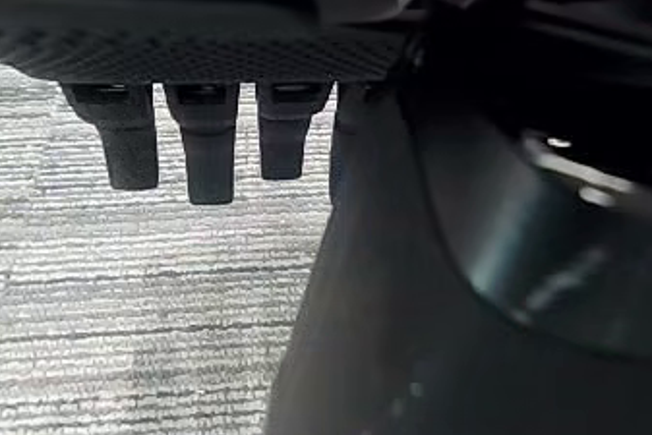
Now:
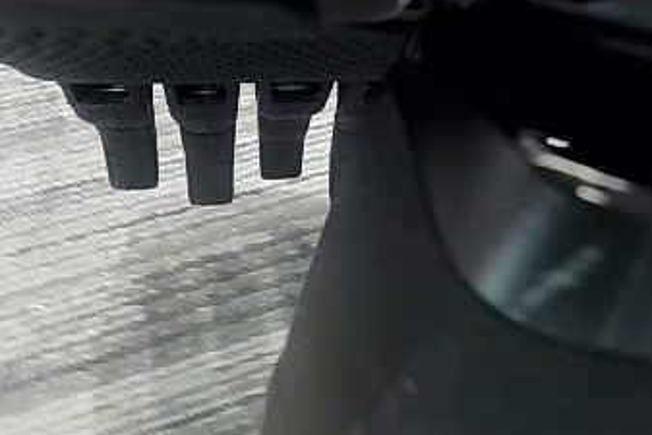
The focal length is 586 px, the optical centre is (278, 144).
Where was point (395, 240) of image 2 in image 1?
on the gripper
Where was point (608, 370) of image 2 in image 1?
on the gripper
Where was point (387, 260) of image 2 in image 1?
on the gripper
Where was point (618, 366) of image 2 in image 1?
on the gripper
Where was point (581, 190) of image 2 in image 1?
on the gripper
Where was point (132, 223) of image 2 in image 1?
hidden
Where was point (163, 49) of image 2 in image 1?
on the gripper
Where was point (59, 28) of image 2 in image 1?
on the gripper
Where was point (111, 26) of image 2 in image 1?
on the gripper
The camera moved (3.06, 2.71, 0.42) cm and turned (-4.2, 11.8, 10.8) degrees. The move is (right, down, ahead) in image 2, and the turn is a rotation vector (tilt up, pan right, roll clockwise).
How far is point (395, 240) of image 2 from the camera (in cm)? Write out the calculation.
In image 1: it moves with the camera, so can't triangulate
Depth by eye ~ 6.3 cm
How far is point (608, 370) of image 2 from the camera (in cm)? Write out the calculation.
In image 1: it moves with the camera, so can't triangulate
Depth by eye ~ 5.2 cm
